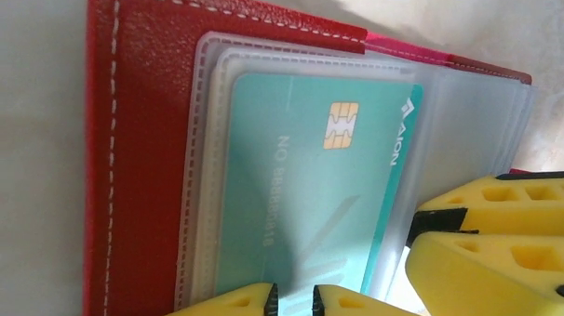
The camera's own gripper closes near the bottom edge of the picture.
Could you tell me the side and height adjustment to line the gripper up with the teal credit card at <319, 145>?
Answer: 0.6cm right, 3.9cm up
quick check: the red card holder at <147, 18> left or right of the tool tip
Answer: Left
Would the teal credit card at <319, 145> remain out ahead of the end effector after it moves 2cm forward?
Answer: No
